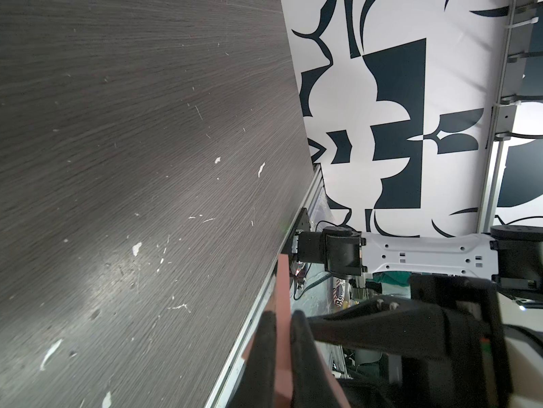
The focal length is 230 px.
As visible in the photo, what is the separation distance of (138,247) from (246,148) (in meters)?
0.21

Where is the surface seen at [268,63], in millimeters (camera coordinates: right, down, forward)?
(-4, -249, 425)

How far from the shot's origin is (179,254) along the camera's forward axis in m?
0.24

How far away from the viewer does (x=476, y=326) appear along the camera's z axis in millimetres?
104

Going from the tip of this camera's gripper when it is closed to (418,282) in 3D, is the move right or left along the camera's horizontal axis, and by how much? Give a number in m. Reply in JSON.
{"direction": "right", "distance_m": 0.093}

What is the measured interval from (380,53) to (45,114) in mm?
616

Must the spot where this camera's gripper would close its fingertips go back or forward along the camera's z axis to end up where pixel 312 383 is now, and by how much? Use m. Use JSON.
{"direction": "back", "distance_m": 0.036}

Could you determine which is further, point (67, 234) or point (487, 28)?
point (487, 28)

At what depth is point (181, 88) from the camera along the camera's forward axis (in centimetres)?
24.0

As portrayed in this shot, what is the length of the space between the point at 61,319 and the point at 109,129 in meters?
0.13

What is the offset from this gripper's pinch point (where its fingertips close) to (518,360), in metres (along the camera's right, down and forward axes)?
(0.105, 0.017, 0.001)

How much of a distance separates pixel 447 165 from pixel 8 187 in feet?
2.53

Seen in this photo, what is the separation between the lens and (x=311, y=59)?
583 mm

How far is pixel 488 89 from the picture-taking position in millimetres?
480

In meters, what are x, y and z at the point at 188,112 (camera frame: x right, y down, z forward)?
(-0.090, -0.094, 0.249)

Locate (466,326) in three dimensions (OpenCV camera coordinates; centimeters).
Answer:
(9.1, 5.3, 10.4)

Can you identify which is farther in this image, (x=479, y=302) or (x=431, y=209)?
(x=431, y=209)

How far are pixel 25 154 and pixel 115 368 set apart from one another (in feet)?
0.51

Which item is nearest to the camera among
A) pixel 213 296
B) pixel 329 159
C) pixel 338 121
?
pixel 213 296

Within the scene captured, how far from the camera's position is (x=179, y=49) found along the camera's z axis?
0.778ft

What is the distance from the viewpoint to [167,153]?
8.83 inches

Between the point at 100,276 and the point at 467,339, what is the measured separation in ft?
0.74

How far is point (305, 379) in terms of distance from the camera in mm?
63

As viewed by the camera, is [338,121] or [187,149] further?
[338,121]

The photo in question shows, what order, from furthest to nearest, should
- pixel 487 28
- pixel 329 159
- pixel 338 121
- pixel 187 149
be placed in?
pixel 329 159, pixel 338 121, pixel 487 28, pixel 187 149

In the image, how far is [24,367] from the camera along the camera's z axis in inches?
5.48

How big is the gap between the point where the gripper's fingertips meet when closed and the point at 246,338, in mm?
285
